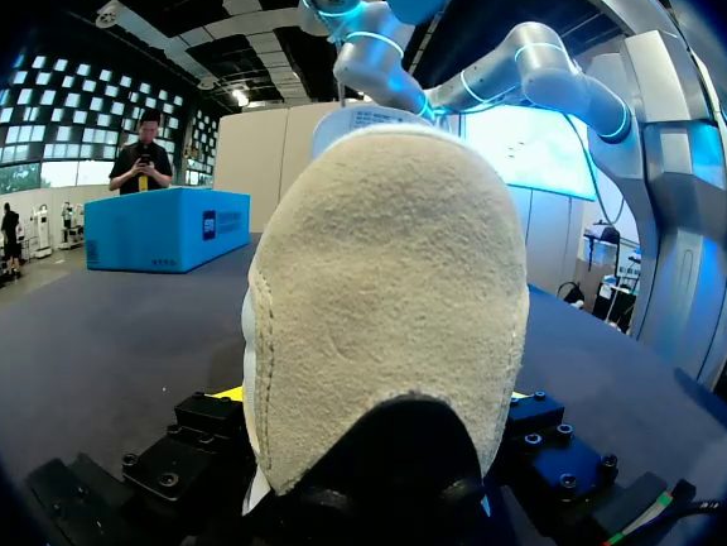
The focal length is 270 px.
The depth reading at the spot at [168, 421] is 0.098 m.
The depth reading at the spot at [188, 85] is 3.577 m.
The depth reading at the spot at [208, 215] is 0.444 m.
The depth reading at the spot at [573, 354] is 0.194 m.
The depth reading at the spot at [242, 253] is 0.558 m.
